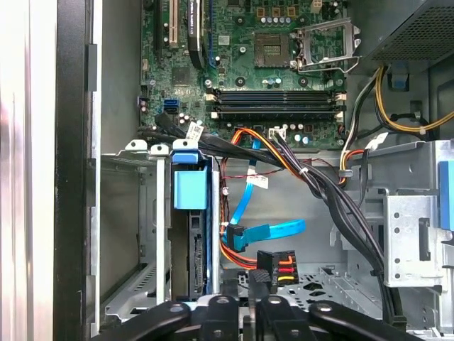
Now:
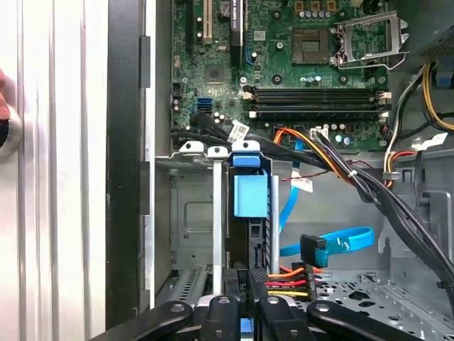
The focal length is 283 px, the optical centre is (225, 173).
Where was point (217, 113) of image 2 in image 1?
[182, 114]
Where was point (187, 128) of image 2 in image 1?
[154, 128]
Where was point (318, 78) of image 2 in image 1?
[278, 80]
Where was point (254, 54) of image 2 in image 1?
[217, 58]
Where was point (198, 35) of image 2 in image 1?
[165, 39]
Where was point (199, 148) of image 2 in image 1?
[143, 146]
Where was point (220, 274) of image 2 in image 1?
[163, 261]
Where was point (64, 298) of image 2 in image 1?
[38, 290]
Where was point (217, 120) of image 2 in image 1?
[182, 120]
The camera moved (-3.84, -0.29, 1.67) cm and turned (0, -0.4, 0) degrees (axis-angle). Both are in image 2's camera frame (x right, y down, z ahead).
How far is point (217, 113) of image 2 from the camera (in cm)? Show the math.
Same point in image 1: (182, 114)
Lens distortion: small
Corrected for the turn = (182, 114) rotated by (0, 0.4, 0) degrees = (184, 114)
Disparity in x = 184 - 217 = -33 px
Pixels from centre = 184 - 225 = -41 px
Depth = (focal length * move right - pixels from centre * move ahead) / disparity = (283 * (-3.84) - (-41) * 1.67) / (-33) = (-1086.72 - (-68.47)) / (-33) = -1018.25 / (-33) = 30.9 cm
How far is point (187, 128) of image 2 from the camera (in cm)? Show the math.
Same point in image 1: (154, 128)
Lens distortion: small
Corrected for the turn = (154, 128) rotated by (0, 0.4, 0) degrees = (156, 128)
Disparity in x = 156 - 187 = -31 px
Pixels from centre = 156 - 225 = -69 px
Depth = (focal length * move right - pixels from centre * move ahead) / disparity = (283 * (-3.84) - (-69) * 1.67) / (-31) = (-1086.72 - (-115.23)) / (-31) = -971.49 / (-31) = 31.3 cm
